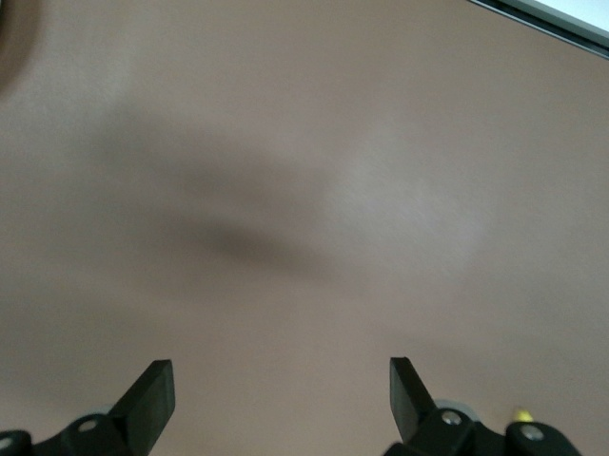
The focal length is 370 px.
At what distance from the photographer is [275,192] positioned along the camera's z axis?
31.9cm

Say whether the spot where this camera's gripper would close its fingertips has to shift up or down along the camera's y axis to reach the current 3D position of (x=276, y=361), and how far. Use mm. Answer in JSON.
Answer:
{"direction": "down", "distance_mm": 61}

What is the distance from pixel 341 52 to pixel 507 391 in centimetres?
34.0

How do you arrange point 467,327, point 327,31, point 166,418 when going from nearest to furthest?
point 166,418 < point 327,31 < point 467,327

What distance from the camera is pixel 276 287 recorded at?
0.33m

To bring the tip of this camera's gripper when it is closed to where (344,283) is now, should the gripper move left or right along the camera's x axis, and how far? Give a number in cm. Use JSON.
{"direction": "right", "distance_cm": 4.5}

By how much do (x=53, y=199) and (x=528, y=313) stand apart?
43.5 centimetres

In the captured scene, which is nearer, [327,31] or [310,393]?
[327,31]

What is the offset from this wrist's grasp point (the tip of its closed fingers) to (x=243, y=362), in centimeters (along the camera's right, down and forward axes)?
(-4.7, 6.2, 17.2)

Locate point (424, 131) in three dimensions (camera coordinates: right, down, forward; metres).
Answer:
(0.101, -0.084, 0.313)

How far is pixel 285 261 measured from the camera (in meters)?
0.33

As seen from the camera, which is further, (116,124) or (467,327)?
(467,327)

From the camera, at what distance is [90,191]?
1.044 feet

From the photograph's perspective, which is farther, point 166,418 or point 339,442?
point 339,442

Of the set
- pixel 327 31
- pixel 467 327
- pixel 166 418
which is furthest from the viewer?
pixel 467 327

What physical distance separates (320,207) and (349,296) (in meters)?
0.08

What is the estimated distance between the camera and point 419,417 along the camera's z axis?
112mm

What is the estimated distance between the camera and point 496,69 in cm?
30.7

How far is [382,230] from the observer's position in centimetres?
32.2

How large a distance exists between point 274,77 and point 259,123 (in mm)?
41

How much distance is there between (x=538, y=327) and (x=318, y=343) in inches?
7.90

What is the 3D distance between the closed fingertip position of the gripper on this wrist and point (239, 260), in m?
0.17

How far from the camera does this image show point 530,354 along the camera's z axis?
1.100ft

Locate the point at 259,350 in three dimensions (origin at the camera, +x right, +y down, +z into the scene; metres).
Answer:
(-0.043, 0.110, 0.334)

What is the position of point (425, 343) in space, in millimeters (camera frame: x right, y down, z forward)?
(109, 104, 334)

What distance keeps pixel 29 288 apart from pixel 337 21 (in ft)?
1.17

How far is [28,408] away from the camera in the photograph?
0.34 metres
